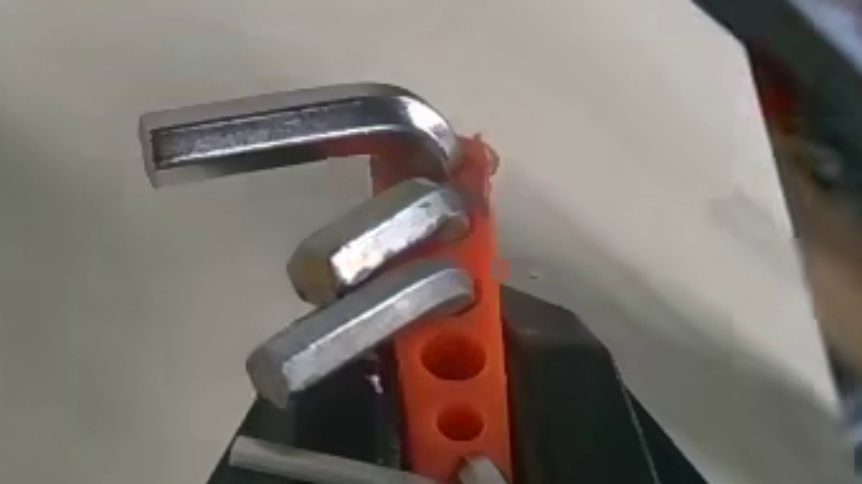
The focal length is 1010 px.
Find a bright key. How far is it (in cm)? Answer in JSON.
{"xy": [277, 130], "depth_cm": 8.2}
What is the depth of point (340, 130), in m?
0.08
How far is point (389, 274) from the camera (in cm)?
7.4
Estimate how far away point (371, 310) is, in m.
0.07
